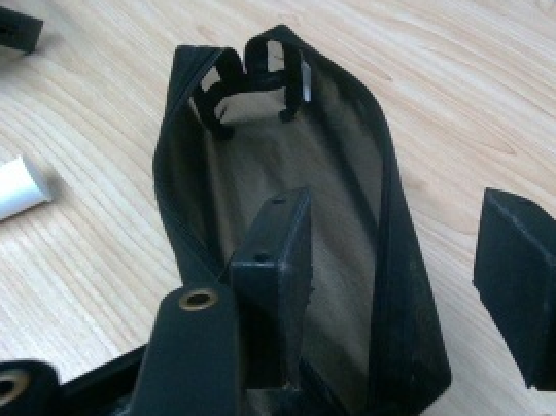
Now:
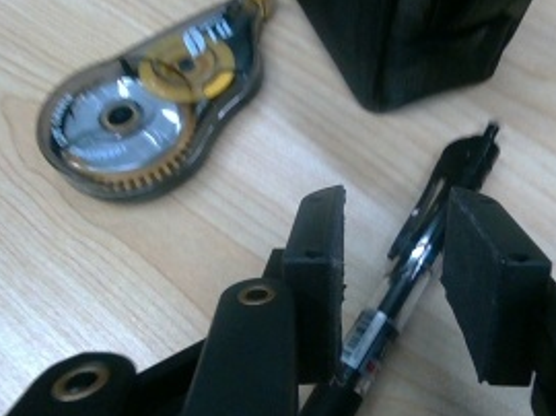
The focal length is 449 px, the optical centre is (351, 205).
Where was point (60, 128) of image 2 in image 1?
out of view
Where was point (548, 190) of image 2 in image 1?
out of view
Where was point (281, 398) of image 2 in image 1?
on the gripper
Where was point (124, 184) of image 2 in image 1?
out of view
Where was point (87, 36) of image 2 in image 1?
[58, 346]
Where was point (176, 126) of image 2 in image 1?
out of view
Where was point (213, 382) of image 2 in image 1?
on the gripper
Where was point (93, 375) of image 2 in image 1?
on the gripper
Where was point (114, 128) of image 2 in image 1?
out of view
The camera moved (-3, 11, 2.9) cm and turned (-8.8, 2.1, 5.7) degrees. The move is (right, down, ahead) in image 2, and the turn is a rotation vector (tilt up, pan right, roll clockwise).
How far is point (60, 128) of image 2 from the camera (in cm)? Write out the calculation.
In image 1: out of view, so can't triangulate
Estimated depth ≈ 13.1 cm
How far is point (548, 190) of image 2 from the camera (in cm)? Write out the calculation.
In image 1: out of view, so can't triangulate
Estimated depth ≈ 14.6 cm
